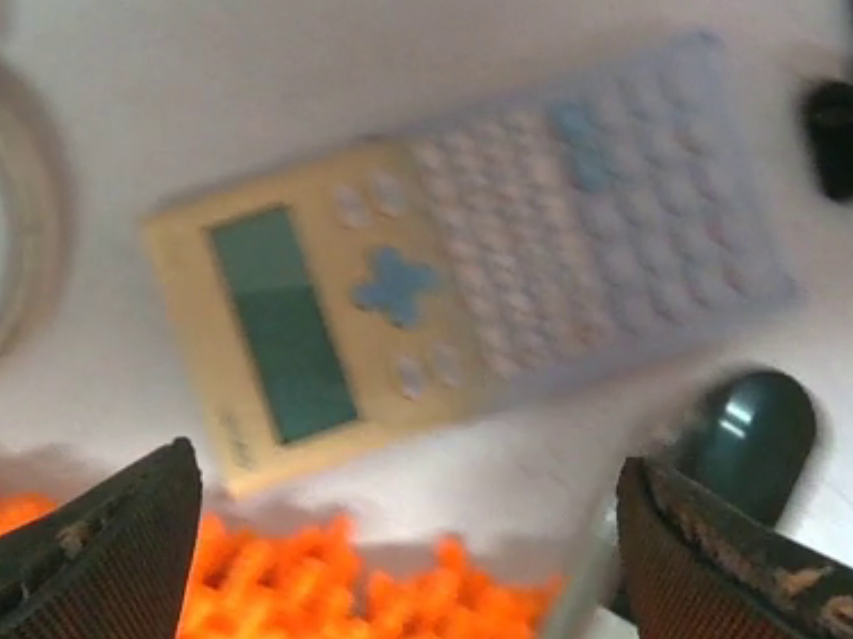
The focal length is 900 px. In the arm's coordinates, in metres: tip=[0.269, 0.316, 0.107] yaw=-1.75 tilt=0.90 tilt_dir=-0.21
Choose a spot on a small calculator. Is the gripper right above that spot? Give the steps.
Small calculator: pixel (544, 242)
Spot straight below the gripper: (401, 440)
Error right in the image ≈ 0.036 m
Error up in the image ≈ 0.051 m
Image right, in the arm's axes = (cos(yaw), sin(yaw)) = (cos(-1.75), sin(-1.75)) = (-0.178, -0.984)
Image up, in the arm's axes = (-sin(yaw), cos(yaw)) = (0.984, -0.178)
Move = error right · image right + error up · image up = 0.036 · (-0.178, -0.984) + 0.051 · (0.984, -0.178) = (0.044, -0.045) m
Target = tip + move = (0.269, 0.316) + (0.044, -0.045) = (0.313, 0.271) m
Length of the move = √(0.044² + (-0.045)²) = 0.063 m
Lined up (within 0.02 m)? 0.063 ≥ 0.02, so no
